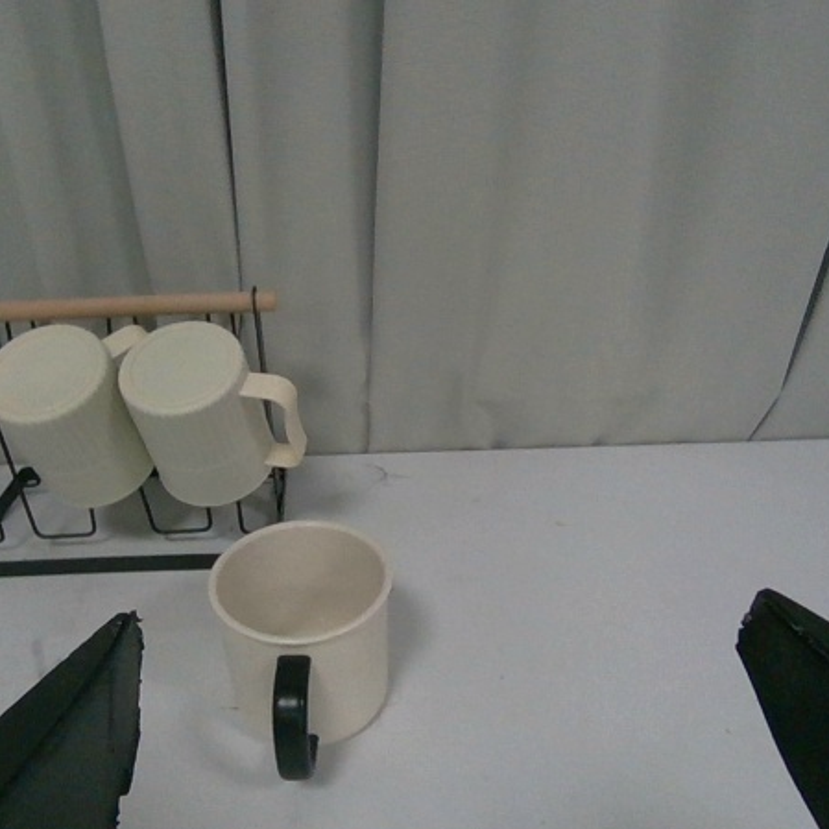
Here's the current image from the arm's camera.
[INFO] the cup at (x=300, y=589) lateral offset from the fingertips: left 0.040 m
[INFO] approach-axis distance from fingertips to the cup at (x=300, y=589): 0.264 m
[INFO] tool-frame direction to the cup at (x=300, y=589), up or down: down
